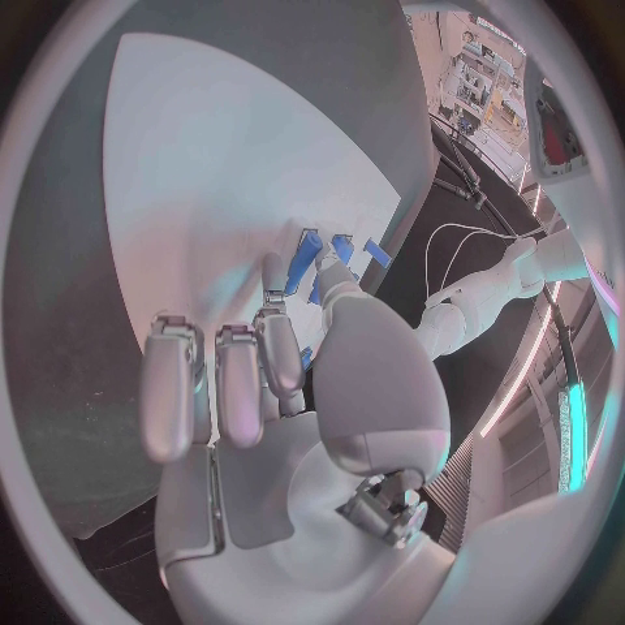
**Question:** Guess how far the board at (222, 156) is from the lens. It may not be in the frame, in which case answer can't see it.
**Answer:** 65 mm

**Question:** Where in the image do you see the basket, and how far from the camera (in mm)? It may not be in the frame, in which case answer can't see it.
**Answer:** can't see it

